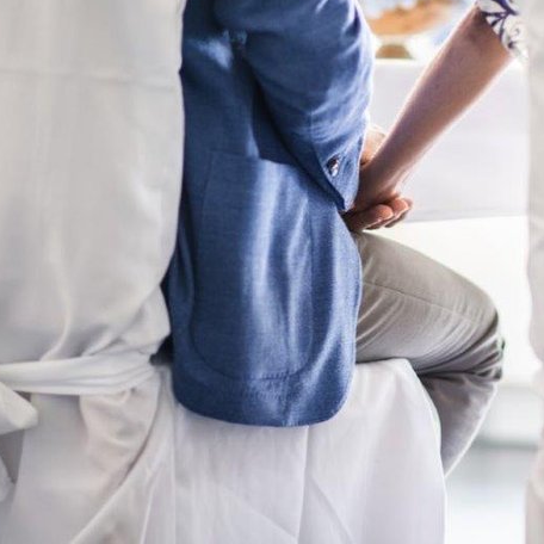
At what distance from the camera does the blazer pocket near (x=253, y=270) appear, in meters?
1.881

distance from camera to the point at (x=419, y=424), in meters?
2.106

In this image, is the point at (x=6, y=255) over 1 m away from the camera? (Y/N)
Y

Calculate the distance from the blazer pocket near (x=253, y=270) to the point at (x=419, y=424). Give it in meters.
0.349

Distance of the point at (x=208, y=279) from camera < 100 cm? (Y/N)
N

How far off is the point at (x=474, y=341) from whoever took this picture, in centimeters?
231.0

